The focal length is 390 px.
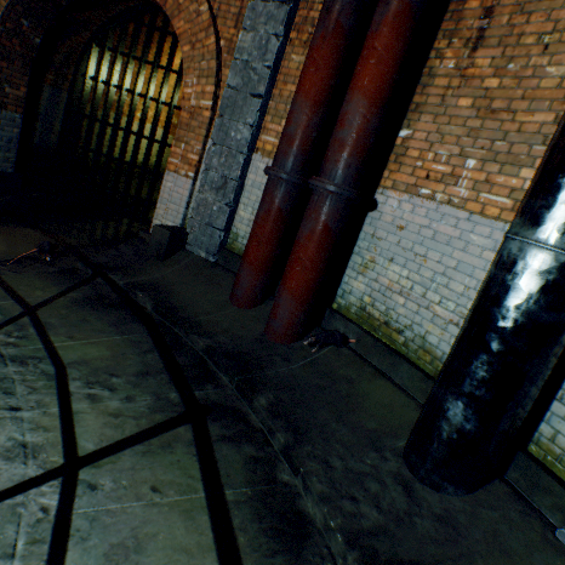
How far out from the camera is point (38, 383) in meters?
2.88

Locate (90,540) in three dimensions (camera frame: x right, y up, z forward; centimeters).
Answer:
(-95, -128, 197)

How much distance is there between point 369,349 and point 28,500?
3.11 m

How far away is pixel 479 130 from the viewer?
3558mm

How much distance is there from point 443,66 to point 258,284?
3.12 m

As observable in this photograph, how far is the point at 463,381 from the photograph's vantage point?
2.70 metres

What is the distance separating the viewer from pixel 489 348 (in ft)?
8.48

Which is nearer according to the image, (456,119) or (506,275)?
(506,275)

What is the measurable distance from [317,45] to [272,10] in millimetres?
1349

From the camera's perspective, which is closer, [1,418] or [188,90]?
[1,418]

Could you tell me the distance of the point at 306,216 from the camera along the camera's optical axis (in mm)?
4197

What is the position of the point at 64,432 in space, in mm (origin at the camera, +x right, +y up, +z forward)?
(-1403, -964, 2546)

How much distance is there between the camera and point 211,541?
2.17 m

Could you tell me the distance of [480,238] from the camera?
3.44 m

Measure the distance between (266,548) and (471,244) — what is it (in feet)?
9.48

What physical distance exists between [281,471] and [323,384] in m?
1.13

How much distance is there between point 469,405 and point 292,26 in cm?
504

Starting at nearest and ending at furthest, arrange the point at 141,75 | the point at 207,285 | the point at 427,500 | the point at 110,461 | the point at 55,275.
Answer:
the point at 110,461 → the point at 427,500 → the point at 55,275 → the point at 207,285 → the point at 141,75

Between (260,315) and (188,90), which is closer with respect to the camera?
(260,315)

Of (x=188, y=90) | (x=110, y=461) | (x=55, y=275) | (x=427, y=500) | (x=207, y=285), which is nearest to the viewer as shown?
(x=110, y=461)

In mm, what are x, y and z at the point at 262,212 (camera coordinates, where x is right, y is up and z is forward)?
(-237, 856, 4711)

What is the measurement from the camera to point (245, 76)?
5.28m

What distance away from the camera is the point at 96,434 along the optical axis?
261 centimetres
